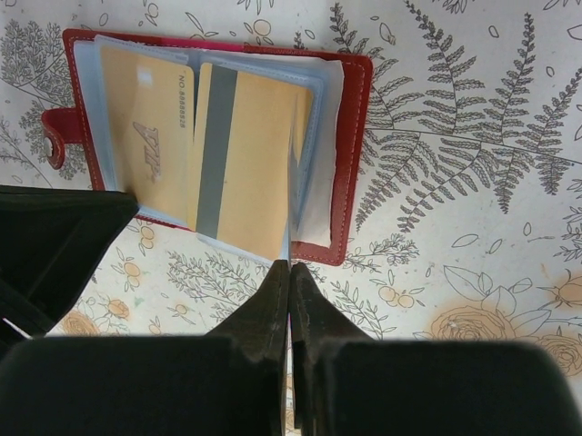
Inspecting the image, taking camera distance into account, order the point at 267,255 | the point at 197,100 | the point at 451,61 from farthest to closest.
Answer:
the point at 267,255 > the point at 197,100 > the point at 451,61

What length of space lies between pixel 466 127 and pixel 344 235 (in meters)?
0.08

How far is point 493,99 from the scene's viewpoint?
0.16 m

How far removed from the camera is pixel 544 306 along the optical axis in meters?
0.18

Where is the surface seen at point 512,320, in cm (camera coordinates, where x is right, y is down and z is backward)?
(11.0, 5.1, -19.3)

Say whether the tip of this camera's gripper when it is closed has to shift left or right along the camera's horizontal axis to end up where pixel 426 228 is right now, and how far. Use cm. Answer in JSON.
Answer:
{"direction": "right", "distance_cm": 6.5}

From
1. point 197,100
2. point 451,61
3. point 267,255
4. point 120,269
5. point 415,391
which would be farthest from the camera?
point 120,269

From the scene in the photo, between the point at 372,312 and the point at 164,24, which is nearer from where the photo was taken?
the point at 164,24

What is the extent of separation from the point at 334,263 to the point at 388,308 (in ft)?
0.13

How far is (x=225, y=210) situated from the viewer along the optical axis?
0.20m

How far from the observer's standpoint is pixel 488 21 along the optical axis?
14.6 cm

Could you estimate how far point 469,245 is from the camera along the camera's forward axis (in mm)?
184

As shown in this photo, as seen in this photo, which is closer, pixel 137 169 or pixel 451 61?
pixel 451 61

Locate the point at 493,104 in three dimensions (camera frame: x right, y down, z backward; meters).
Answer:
(0.081, -0.046, -0.157)

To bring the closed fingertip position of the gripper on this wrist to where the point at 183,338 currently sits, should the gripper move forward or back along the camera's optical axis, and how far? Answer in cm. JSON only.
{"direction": "back", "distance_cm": 11.5}

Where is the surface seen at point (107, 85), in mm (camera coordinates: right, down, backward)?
(-92, -67, -198)

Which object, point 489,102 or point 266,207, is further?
point 266,207

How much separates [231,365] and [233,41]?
174 millimetres

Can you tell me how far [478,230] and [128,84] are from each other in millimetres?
181

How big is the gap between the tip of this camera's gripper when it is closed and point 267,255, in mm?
59

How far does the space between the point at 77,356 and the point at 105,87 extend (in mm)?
199

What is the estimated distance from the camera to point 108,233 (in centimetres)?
21.5

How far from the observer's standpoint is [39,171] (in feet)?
0.84

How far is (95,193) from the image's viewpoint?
0.21m

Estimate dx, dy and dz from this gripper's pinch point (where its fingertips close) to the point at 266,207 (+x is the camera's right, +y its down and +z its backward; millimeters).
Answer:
(-12, -25, -45)

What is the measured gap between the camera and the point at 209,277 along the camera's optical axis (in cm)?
24.7

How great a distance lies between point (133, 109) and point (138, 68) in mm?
22
